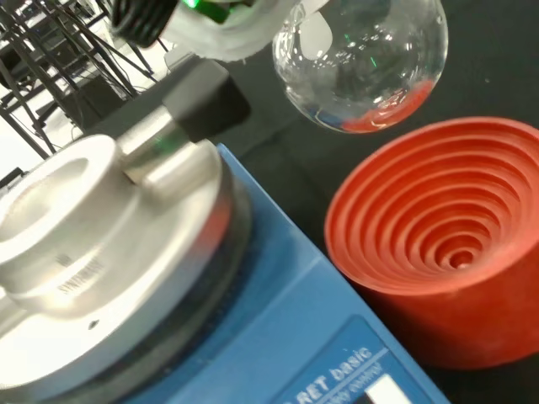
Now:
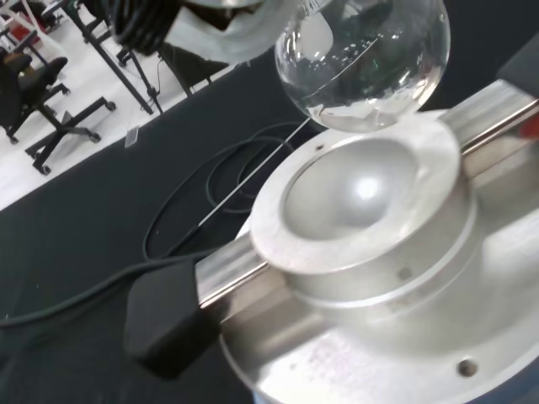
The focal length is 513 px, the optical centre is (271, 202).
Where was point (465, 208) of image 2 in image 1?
[122, 203]
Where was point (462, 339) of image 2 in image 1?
[104, 304]
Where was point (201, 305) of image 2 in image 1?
out of view
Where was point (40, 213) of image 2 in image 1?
out of view
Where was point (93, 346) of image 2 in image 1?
out of view
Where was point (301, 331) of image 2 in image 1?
[10, 324]
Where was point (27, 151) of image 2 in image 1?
out of view
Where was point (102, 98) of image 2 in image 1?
[18, 168]
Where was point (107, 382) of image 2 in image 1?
out of view
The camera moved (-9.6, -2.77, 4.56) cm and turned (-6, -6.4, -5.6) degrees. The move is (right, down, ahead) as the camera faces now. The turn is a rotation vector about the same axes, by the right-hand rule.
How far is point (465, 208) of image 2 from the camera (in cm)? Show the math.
Same point in image 1: (122, 203)
Lens distortion: small
Corrected for the turn = (122, 203) rotated by (6, 6.4, 5.6) degrees = (185, 138)
Parallax in x = 185 - 465 = -280 px
Pixels from centre = 185 - 271 = -86 px
Depth = (focal length * move right - pixels from centre * move ahead) / parallax = (513 * (-9.6) - (-86) * 4.56) / (-280) = (-4924.8 - (-392.16)) / (-280) = -4532.64 / (-280) = 16.2 cm
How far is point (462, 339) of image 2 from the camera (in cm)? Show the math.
Same point in image 1: (104, 304)
Lens distortion: small
Corrected for the turn = (104, 304) rotated by (6, 6.4, 5.6) degrees = (161, 234)
Parallax in x = 161 - 462 = -301 px
Pixels from centre = 161 - 271 = -110 px
Depth = (focal length * move right - pixels from centre * move ahead) / parallax = (513 * (-9.6) - (-110) * 4.56) / (-301) = (-4924.8 - (-501.6)) / (-301) = -4423.2 / (-301) = 14.7 cm
